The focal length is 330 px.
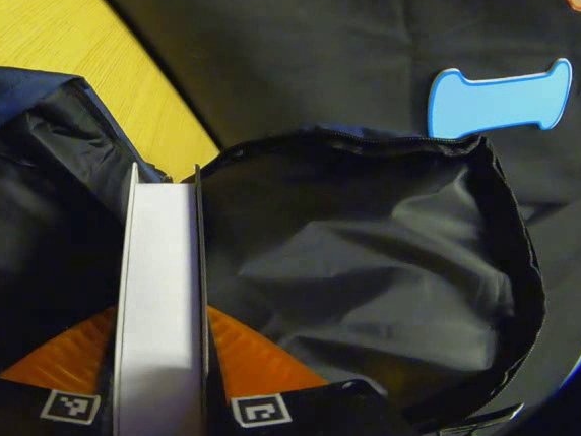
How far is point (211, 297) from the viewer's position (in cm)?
13.6

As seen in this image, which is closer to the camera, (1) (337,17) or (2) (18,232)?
(2) (18,232)

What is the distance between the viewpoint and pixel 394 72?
0.288 metres

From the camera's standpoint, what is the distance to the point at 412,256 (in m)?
0.145

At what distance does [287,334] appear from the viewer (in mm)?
132

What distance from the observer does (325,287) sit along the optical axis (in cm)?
14.2

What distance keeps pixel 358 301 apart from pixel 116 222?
0.467ft

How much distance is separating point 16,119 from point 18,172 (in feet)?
0.124

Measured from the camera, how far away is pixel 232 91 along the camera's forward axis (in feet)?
1.123

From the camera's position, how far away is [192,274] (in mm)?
128

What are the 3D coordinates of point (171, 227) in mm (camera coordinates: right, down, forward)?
(-51, 5, 133)

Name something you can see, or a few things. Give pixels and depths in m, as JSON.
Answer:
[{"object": "book", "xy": [160, 283], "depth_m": 0.122}]

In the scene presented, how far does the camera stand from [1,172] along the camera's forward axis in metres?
0.123

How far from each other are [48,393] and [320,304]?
0.109 metres

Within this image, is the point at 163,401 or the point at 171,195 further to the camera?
the point at 171,195

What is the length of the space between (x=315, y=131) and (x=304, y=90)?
20.6cm

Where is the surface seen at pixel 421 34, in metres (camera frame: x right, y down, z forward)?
(0.139, -0.173, 0.239)

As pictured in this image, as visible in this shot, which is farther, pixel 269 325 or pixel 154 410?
pixel 269 325
